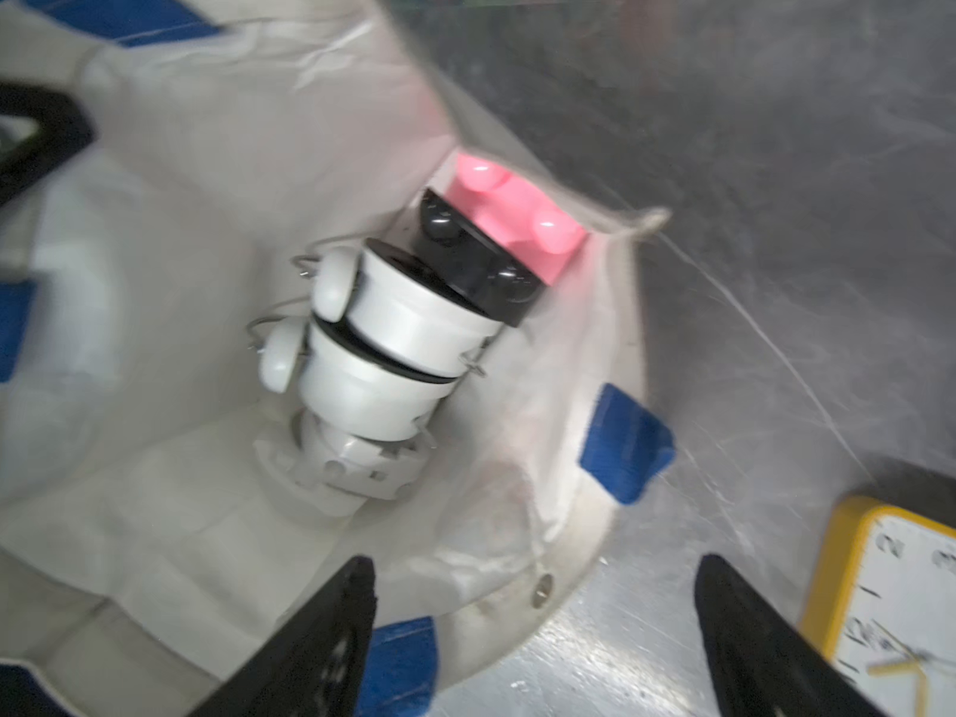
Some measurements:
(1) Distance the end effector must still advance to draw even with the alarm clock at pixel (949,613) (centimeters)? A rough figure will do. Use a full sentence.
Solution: Looking down the gripper's axis, the fingertips are behind the alarm clock at pixel (949,613) by 7 centimeters.
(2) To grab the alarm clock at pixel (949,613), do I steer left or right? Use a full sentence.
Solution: The alarm clock at pixel (949,613) lies to the gripper's right.
